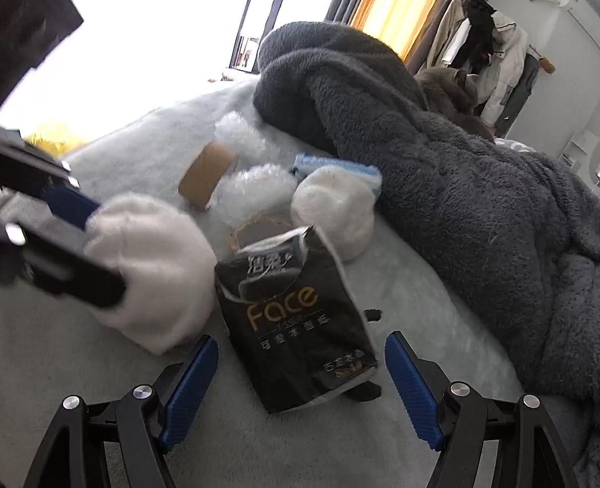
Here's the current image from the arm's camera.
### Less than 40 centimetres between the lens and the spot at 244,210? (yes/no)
yes

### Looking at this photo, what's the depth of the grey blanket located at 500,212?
19.9 centimetres

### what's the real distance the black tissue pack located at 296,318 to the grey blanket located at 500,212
21.5 centimetres

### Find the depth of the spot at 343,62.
24.5 centimetres

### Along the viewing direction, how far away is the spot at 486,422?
5.1 centimetres

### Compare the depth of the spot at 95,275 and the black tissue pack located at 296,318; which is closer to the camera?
the spot at 95,275

